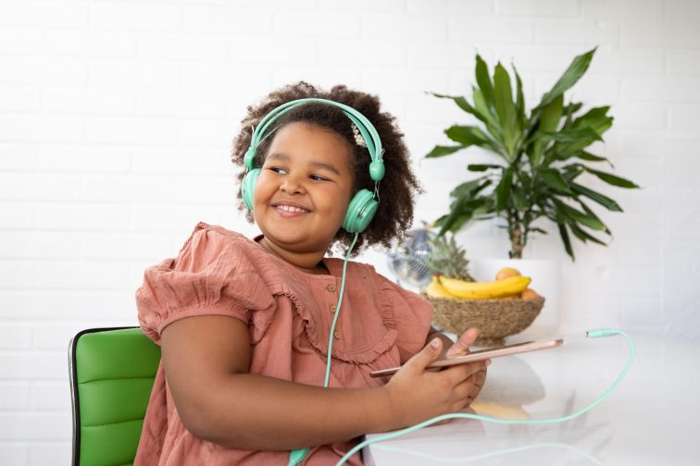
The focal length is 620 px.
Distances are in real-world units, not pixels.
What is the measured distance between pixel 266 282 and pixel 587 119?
5.93 ft

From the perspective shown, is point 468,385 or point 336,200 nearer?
point 468,385

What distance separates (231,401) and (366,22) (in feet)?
6.74

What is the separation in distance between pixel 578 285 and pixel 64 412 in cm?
208

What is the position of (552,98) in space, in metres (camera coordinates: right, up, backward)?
(0.72, 0.48, -2.23)

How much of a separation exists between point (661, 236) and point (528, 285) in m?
0.90

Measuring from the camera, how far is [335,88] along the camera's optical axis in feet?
4.27

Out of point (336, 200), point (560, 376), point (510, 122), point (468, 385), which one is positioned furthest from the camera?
point (510, 122)

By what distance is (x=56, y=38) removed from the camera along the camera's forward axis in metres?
2.43

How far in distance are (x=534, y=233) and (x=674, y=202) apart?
1.99 feet

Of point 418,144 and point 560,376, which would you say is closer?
point 560,376

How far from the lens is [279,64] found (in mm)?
2496

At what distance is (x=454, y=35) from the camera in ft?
8.32

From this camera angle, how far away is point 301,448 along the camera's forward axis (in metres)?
0.81

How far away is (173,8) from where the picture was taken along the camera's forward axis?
2.46 metres

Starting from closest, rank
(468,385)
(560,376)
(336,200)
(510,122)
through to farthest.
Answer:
(468,385) → (336,200) → (560,376) → (510,122)

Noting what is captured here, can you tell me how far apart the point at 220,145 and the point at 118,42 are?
1.86 feet

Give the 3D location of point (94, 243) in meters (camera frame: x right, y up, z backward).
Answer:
(-0.99, -0.04, -2.42)

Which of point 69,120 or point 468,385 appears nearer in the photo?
point 468,385

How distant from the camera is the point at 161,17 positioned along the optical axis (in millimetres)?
2461

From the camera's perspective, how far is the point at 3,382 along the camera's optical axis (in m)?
2.37

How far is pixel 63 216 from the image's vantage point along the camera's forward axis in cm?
242

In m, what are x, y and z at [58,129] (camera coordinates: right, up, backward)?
(-1.13, 0.40, -2.43)
